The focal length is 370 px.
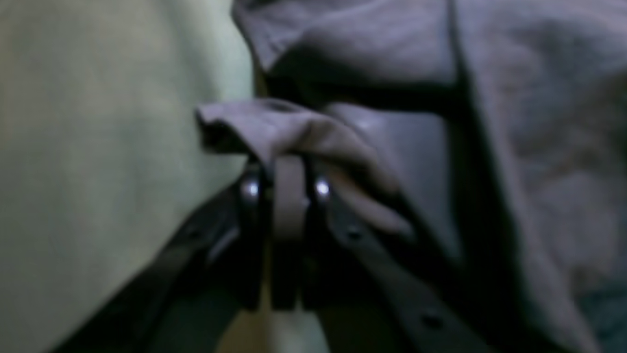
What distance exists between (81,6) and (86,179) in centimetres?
12.5

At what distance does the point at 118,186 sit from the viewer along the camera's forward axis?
168mm

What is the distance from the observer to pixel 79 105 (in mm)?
190

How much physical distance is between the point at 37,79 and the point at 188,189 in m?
0.118

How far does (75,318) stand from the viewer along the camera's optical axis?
0.139 meters

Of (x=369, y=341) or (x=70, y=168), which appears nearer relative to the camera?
(x=369, y=341)

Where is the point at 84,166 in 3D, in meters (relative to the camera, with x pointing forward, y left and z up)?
(0.173, 0.112, 0.005)

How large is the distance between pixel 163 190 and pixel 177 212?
0.014m

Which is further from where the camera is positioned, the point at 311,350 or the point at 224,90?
the point at 224,90

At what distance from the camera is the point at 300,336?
0.140m

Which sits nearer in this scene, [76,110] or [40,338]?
[40,338]

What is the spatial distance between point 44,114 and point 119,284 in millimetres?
108

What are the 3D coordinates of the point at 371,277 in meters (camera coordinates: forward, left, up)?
(0.071, -0.011, -0.019)

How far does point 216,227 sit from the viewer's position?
0.276 feet

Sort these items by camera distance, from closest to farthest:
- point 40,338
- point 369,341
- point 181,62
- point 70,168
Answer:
point 369,341 < point 40,338 < point 70,168 < point 181,62

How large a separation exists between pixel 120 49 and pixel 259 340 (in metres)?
0.178

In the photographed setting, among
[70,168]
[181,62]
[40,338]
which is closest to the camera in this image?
[40,338]

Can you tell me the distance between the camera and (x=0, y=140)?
6.99 inches

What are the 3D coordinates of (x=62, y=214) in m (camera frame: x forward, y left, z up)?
(0.160, 0.116, -0.018)

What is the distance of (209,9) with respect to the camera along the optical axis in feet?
0.735

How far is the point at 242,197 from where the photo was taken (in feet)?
0.312

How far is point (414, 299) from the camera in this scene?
6.6 cm

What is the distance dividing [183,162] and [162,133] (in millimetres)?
21
